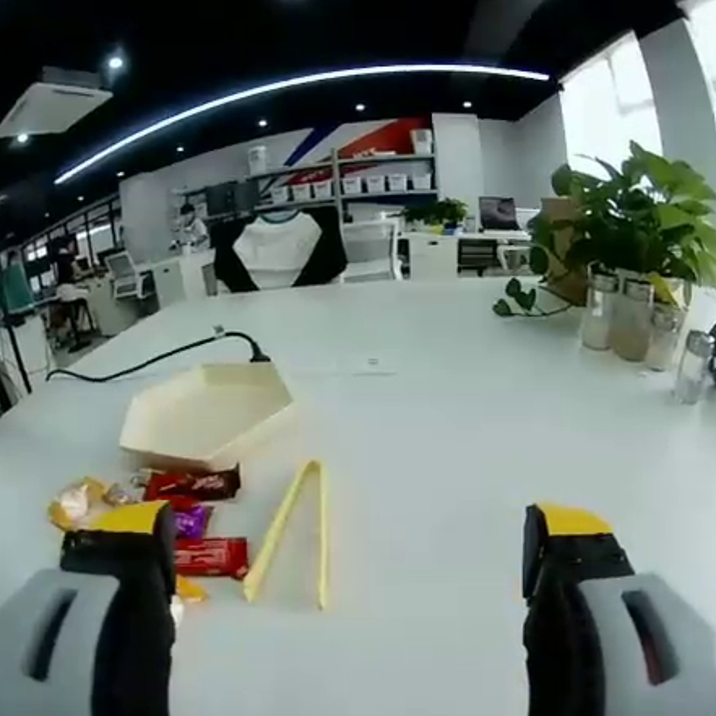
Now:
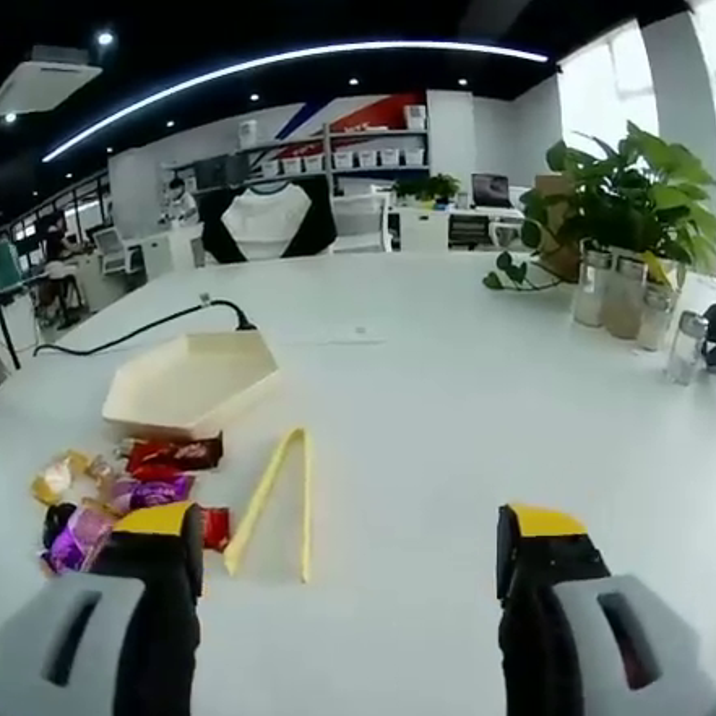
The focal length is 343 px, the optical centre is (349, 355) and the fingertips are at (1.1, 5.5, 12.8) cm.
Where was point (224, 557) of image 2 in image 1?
[243, 585]
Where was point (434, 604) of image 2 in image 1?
[447, 628]
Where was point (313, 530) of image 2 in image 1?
[330, 559]
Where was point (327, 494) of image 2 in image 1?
[342, 525]
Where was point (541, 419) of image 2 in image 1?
[550, 446]
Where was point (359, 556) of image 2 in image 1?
[374, 583]
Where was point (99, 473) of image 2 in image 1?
[117, 500]
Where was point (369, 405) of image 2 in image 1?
[382, 436]
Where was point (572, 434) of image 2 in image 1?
[580, 459]
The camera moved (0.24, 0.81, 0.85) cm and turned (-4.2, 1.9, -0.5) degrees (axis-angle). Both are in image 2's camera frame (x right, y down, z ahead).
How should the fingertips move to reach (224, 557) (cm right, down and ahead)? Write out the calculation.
In image 1: (243, 585)
Lens distortion: large, but it mostly cancels out here
Without the rotation = (243, 585) rotated by (4.2, -1.9, 0.5) degrees = (234, 551)
Disparity in x = 234 - 224 = 10 px
Pixels from centre = 234 - 349 = -115 px
Depth = (focal length × move right - pixels from centre × move ahead) / disparity = (343 × 0.24 - (-115) × 0.85) / 10 = (82.32 - (-97.75)) / 10 = 180.07 / 10 = 18.0 cm
Right of the camera ≈ -7.9 cm
Down from the camera ≈ 12.9 cm
From the fingertips = (right, down, depth) - fingertips = (-7.9, 12.9, 18.0) - (1.1, 5.5, 12.8) = (-9.0, 7.4, 5.2) cm
Between the fingers? no
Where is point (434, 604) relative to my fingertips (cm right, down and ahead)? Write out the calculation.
In image 1: (447, 628)
Lens distortion: too large to triangulate
Depth ≈ 14.9 cm
Right of the camera ≈ 4.7 cm
Down from the camera ≈ 13.9 cm
From the fingertips = (right, down, depth) - fingertips = (4.7, 13.9, 14.9) - (1.1, 5.5, 12.8) = (3.6, 8.4, 2.1) cm
Between the fingers? no
